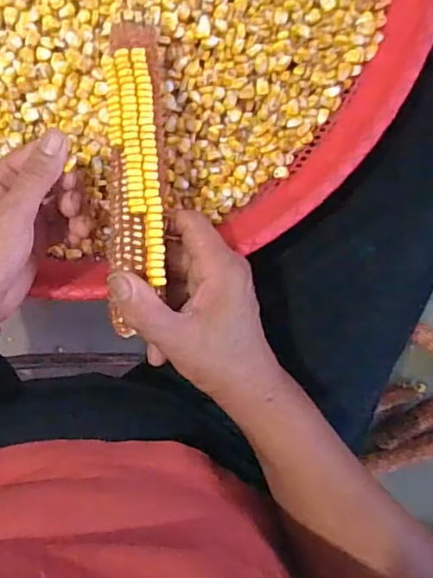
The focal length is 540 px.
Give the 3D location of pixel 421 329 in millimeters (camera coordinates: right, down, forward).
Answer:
(299, 62, 924)

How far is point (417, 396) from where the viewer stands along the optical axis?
0.931 meters

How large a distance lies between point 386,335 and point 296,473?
0.155 m

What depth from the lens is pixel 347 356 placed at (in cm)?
45.8

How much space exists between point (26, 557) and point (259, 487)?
0.610ft

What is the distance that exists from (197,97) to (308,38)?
87 mm

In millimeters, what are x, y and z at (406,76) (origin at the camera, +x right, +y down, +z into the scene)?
(115, -136, 377)

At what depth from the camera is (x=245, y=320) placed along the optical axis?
344mm

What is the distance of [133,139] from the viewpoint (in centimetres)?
32.1

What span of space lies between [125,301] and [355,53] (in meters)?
0.242

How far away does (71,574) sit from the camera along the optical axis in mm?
253

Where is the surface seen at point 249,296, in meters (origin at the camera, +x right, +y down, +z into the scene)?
(0.016, 0.005, 0.347)

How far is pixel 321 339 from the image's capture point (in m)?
0.455

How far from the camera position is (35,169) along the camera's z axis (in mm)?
307

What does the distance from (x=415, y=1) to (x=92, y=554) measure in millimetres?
389

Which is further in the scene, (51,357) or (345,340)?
(51,357)

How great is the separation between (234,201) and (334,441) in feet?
0.583

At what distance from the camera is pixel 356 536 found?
1.128 ft

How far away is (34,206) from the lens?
0.307 metres
